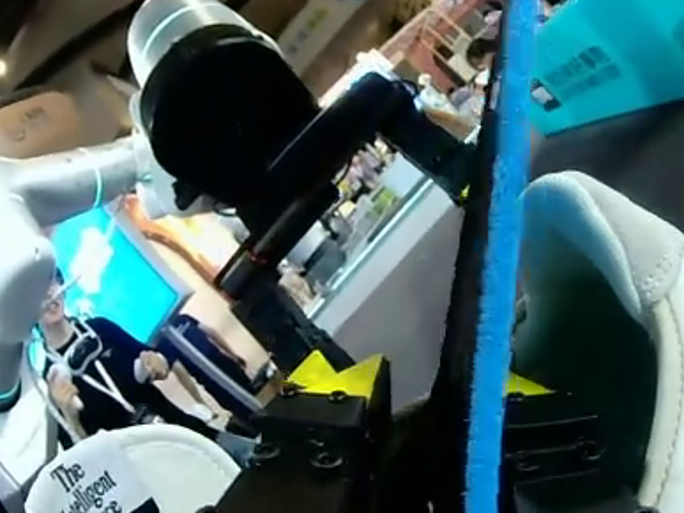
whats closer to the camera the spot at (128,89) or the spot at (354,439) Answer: The spot at (354,439).
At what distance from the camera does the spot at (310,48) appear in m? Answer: 6.02 metres.
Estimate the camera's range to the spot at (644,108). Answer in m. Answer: 0.28 metres.
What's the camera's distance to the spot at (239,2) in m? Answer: 5.16 metres.
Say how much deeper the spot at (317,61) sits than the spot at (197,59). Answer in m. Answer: 6.10 metres.
